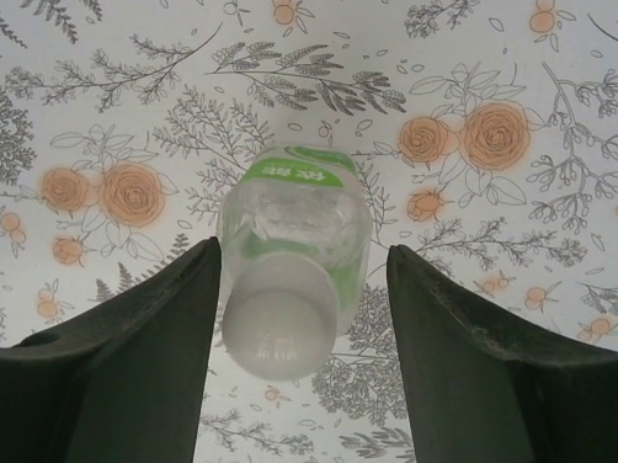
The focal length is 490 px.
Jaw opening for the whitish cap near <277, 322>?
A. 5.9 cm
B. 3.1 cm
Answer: B.
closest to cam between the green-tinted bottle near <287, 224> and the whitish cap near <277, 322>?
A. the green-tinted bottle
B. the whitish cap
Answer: B.
